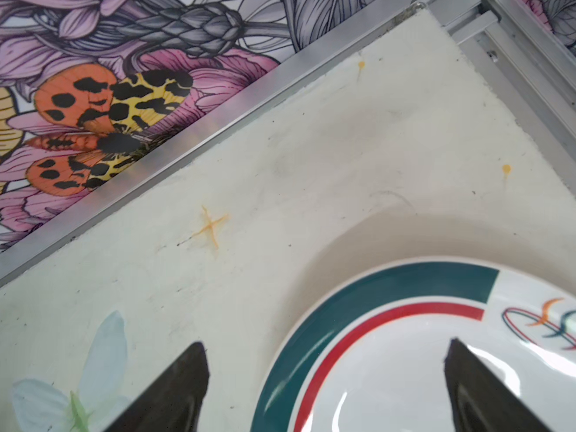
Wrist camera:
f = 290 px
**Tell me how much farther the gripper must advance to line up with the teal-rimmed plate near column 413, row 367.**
To be level with the teal-rimmed plate near column 413, row 367, the gripper must still advance 3.8 cm.

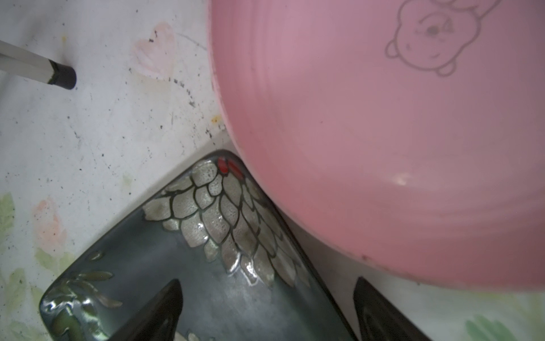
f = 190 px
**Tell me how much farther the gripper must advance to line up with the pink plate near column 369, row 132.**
To be level with the pink plate near column 369, row 132, the gripper must still advance 3.4 cm.

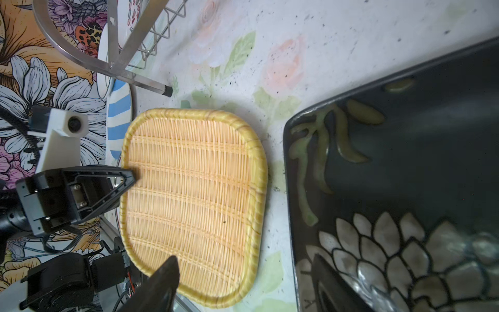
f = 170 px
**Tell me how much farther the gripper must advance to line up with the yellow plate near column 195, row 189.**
To be level with the yellow plate near column 195, row 189, the gripper must still advance 11.0 cm.

